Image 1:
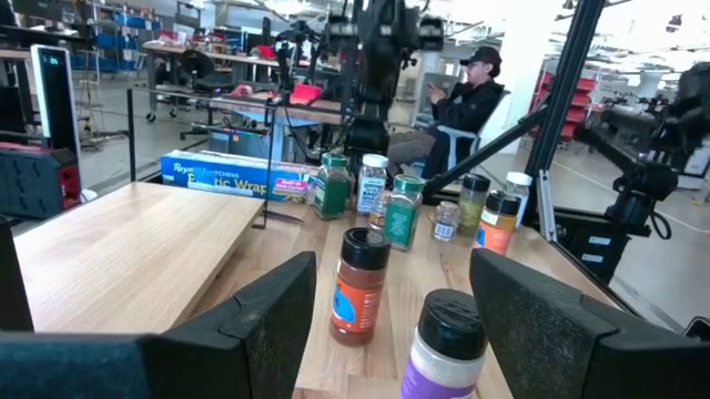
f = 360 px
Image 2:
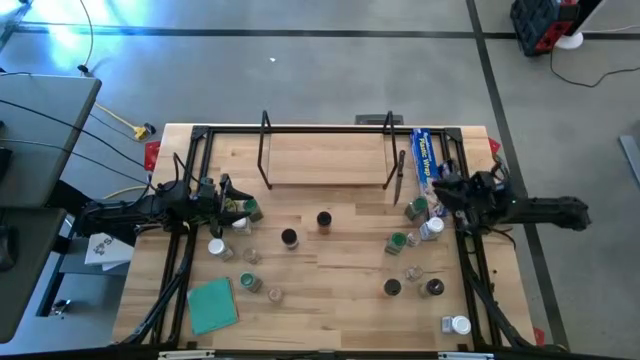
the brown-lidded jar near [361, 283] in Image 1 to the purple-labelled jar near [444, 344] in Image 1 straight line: 0.12 meters
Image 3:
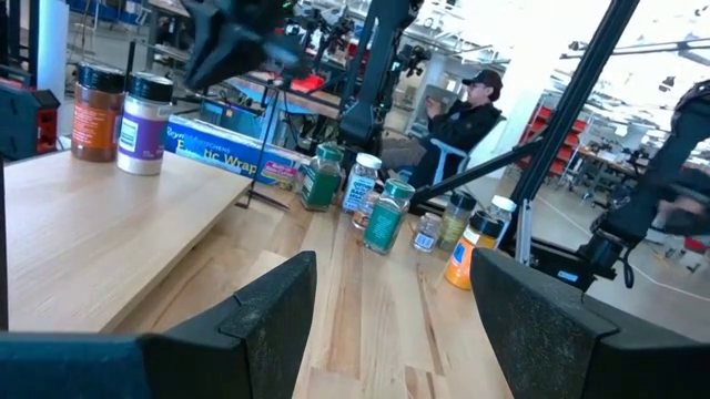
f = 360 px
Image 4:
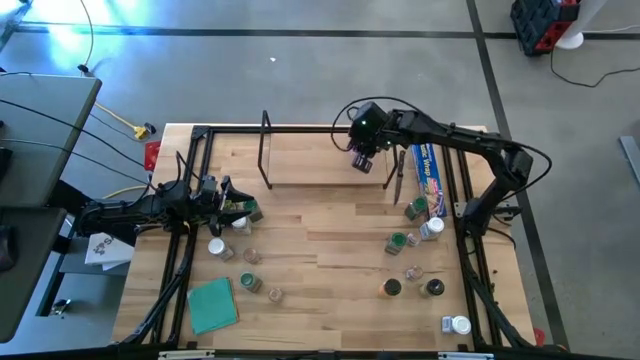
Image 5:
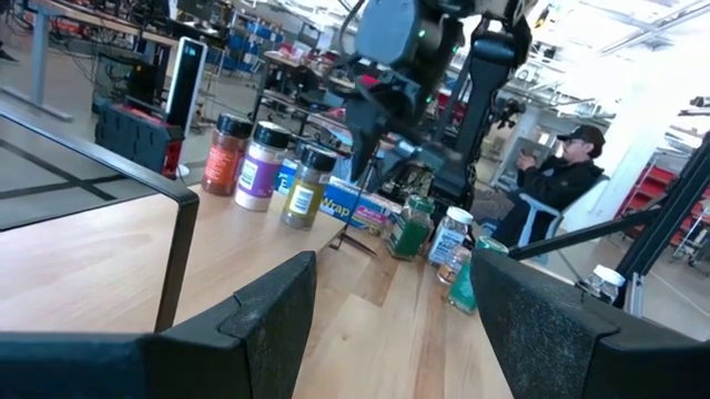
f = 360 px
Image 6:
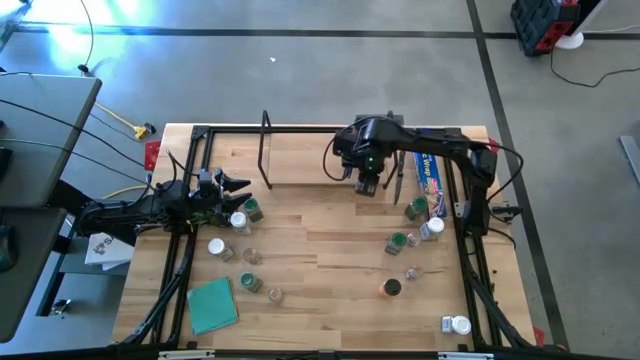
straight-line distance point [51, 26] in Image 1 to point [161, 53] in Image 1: 0.90 meters
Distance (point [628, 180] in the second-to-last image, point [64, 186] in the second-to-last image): 4.57 meters
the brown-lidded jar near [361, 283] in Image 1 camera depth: 0.32 meters
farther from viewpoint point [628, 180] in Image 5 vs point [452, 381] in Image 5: Point [628, 180] in Image 5
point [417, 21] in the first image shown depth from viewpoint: 0.54 meters
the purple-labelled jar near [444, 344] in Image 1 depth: 0.21 meters
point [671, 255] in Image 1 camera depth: 2.73 meters
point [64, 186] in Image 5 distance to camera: 1.94 meters
